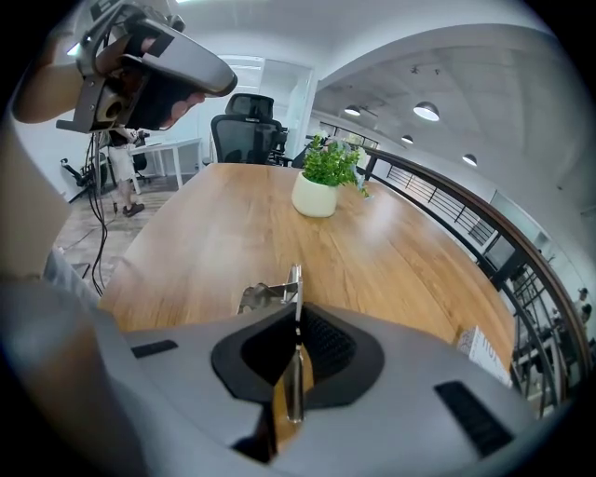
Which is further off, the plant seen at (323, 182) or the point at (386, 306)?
the plant seen at (323, 182)
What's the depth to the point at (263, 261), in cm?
19.8 cm
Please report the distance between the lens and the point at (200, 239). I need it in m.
0.201 m
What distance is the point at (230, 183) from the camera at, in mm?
384 mm
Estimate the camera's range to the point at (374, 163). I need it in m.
1.160 m
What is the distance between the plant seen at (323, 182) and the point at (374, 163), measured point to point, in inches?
47.8 in
